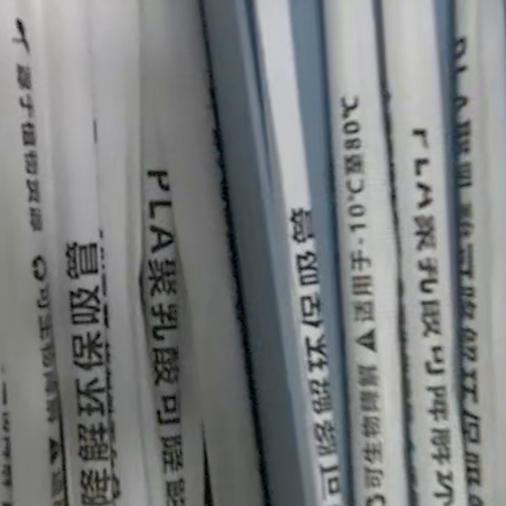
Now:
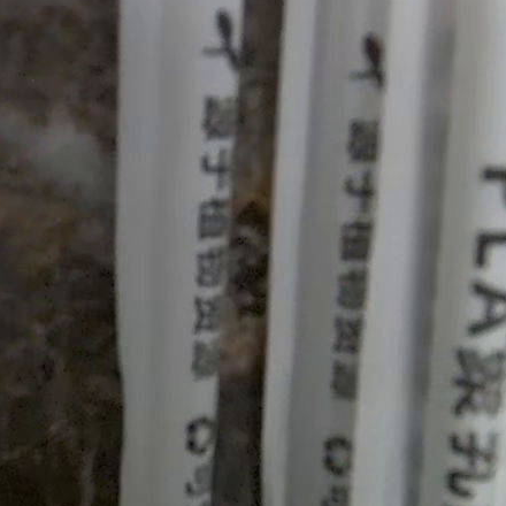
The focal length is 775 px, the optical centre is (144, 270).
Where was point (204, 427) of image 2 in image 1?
out of view
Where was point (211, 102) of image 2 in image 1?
out of view
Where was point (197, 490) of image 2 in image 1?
out of view
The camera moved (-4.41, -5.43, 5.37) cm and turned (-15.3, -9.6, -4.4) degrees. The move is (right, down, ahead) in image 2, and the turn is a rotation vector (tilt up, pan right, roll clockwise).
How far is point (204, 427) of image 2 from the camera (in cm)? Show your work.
Same point in image 1: out of view, so can't triangulate
Depth by eye ≈ 8.4 cm
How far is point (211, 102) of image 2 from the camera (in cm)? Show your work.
Same point in image 1: out of view, so can't triangulate
Depth by eye ≈ 7.6 cm
